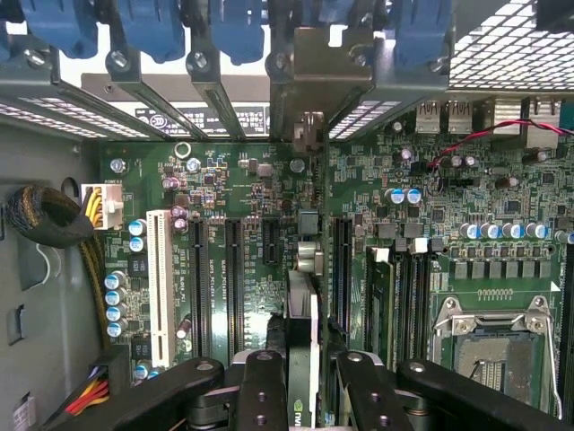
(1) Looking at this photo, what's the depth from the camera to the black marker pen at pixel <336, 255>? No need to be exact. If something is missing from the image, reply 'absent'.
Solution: absent
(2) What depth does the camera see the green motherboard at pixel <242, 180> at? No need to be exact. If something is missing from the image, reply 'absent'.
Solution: Approximately 0.20 m.
